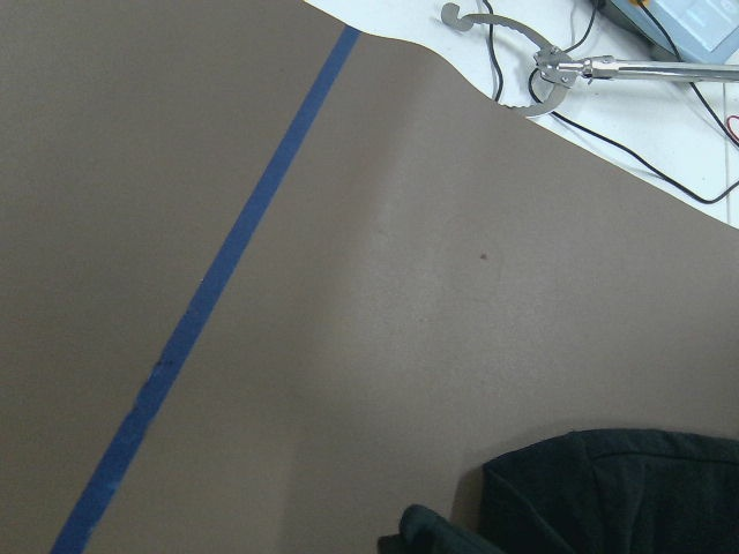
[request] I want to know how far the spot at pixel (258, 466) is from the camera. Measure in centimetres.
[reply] 21.7 centimetres
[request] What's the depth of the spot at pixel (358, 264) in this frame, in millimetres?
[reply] 270 millimetres
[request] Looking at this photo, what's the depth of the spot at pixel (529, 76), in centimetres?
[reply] 53.9 centimetres
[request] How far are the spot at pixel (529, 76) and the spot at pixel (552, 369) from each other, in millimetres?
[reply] 367 millimetres
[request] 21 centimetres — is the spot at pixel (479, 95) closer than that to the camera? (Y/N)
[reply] N
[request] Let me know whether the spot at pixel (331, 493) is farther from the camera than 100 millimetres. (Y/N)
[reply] Y
